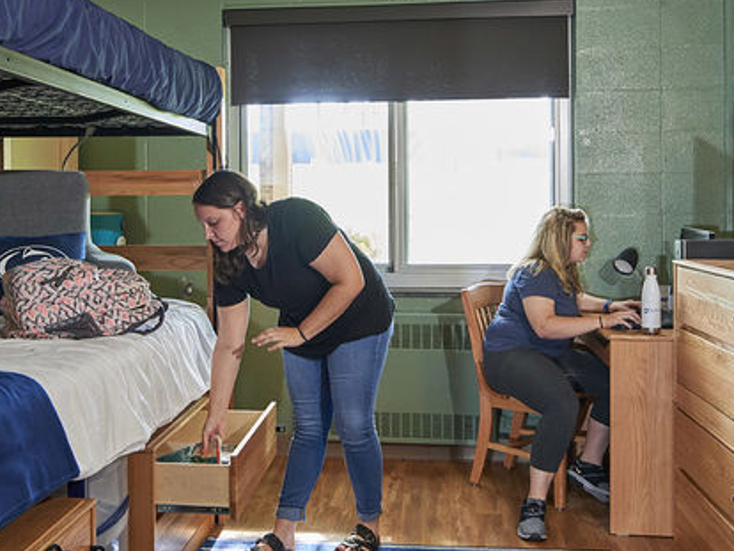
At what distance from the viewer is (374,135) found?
4803 mm

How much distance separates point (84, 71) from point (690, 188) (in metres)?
3.09

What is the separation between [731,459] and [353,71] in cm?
276

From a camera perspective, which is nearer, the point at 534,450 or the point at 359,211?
the point at 534,450

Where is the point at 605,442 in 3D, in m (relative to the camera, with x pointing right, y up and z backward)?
(0.98, -0.69, -3.90)

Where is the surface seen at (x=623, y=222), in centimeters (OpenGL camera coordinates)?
(122, 25, -461)

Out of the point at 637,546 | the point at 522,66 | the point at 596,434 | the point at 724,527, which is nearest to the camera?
the point at 724,527

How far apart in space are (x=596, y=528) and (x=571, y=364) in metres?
0.69

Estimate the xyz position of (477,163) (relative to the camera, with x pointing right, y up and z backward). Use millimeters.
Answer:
(548, 553, -4796)

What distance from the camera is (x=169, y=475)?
2.60m

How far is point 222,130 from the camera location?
4.23 metres

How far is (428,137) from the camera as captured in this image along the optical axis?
15.7 ft

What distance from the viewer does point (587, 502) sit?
375cm

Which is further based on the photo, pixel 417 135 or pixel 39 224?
pixel 417 135

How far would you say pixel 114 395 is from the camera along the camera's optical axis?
2475 millimetres

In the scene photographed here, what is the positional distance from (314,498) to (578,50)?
97.0 inches

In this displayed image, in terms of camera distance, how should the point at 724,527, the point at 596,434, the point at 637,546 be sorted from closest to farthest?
the point at 724,527 < the point at 637,546 < the point at 596,434

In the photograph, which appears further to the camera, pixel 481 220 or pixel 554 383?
pixel 481 220

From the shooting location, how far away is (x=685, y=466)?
3140 millimetres

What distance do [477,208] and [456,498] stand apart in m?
1.59

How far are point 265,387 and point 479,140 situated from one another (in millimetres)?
1637

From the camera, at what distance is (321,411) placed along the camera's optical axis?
3021 millimetres

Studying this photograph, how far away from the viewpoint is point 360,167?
15.8 feet
